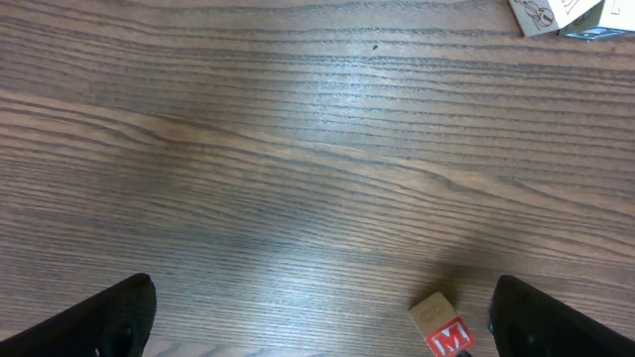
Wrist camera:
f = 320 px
**Would the hand remain short of the block near column 442, row 326 following a 5 centimetres forward move along its axis? (Y/N)**
Y

**Give the up/down error between the gripper's forward axis and the block near column 442, row 326, measured in the wrist camera view. A rough figure will do.**
down: 12 centimetres

**Which way to the block near column 442, row 326 from the tool tip, left or right?**
right

